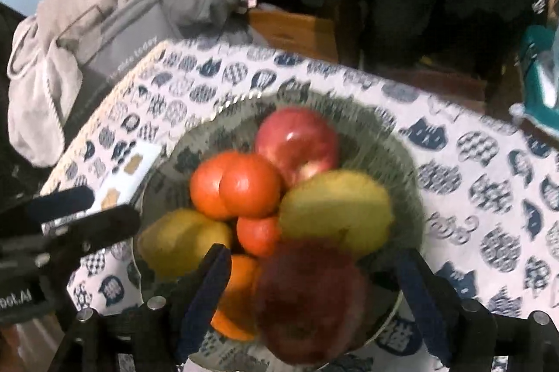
Input: Jaw opening for the small orange at x=250, y=185? I need it in metres. Number only.
Output: 0.043
Input: How far off is the yellow pear-like fruit at x=342, y=206 from whoever took this picture? I need it in metres. Number only.
Output: 0.165
Input: Out of the tangerine at x=206, y=179 and the small orange at x=250, y=185, which is closer in?
Output: small orange
